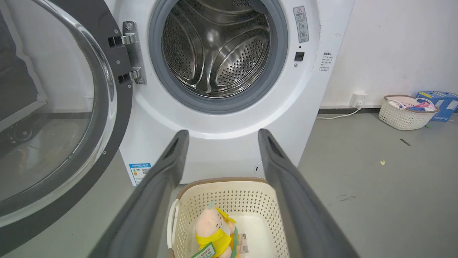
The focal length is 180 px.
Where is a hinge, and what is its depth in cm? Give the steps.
Location: (129, 38)
Edge pixels: (126, 21), (138, 83)
Size in pixels = sqrt((138 - 126)^2 + (83 - 21)^2) = 63 px
Actual size: about 13.7 cm
Depth = focal length * actual size / size in pixels = 180 * 13.7 / 63 = 39.1 cm
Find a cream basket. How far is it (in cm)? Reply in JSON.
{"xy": [406, 119], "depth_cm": 102.3}
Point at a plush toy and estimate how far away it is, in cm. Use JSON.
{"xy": [215, 226], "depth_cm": 39.9}
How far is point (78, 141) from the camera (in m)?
0.311
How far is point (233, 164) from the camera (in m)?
0.604
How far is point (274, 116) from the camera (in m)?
0.523
